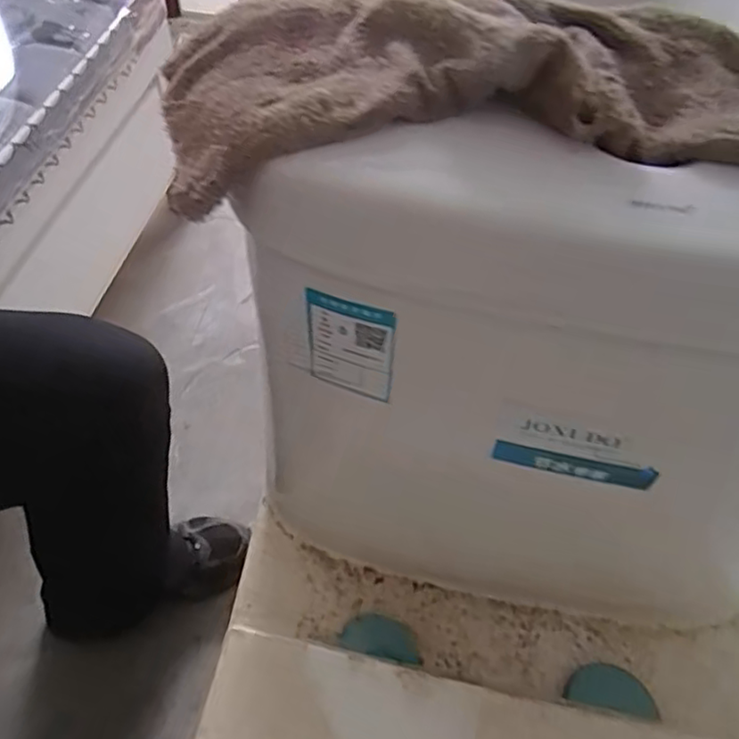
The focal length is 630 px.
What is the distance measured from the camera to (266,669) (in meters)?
0.410

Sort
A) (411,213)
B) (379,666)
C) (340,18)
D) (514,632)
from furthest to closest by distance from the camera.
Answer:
(514,632) → (379,666) → (340,18) → (411,213)

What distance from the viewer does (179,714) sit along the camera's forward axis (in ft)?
2.635

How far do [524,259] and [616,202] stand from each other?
0.040 meters

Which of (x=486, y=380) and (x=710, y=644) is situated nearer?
(x=486, y=380)

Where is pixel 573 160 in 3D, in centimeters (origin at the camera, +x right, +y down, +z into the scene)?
(8.2, -8.6, 25.0)

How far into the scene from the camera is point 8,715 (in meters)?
0.788

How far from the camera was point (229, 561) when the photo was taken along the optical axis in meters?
0.864

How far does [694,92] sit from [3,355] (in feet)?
1.611

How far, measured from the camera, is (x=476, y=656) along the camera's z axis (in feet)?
1.535

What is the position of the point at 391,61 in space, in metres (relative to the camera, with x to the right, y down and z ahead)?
(0.010, -0.135, 0.261)

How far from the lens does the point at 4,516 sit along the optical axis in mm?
860

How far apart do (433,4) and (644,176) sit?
0.377 ft

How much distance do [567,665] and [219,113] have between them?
1.418 ft

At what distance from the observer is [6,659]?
0.820 meters

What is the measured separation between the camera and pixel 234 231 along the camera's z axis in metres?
1.261

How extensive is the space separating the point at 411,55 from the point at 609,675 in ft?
1.397

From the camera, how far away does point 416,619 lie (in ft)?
1.580

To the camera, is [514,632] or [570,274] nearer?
[570,274]

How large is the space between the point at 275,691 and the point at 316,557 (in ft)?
0.358

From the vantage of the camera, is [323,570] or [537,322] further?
[323,570]

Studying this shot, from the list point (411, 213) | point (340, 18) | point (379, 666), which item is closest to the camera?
point (411, 213)

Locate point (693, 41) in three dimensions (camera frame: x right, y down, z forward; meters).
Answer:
(0.148, -0.152, 0.280)
